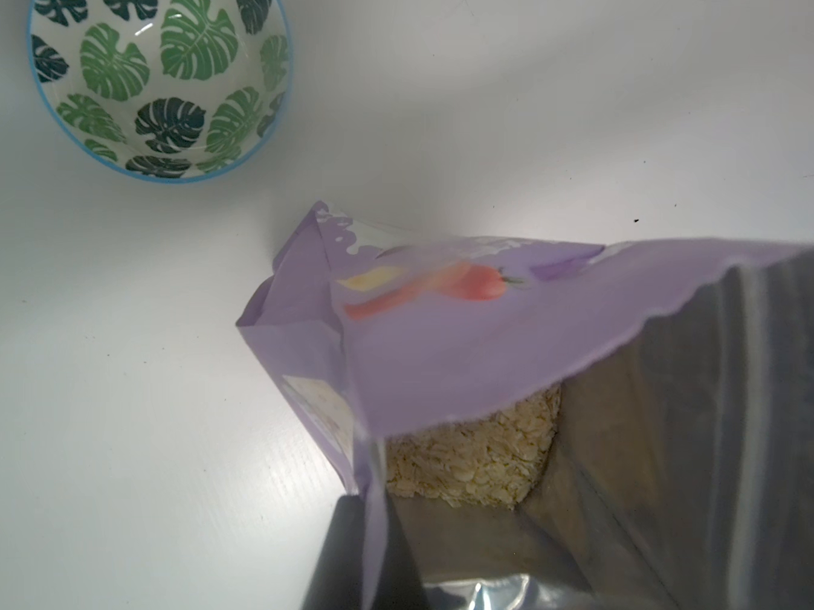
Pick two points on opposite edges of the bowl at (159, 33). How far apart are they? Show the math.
Real span ≈ 12.2 cm
Edge pixels: (29, 51), (290, 51)
Span in the image = 290 - 29 = 261 px
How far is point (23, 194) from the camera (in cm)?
24.0
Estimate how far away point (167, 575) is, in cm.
26.3
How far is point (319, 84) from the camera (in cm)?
26.5
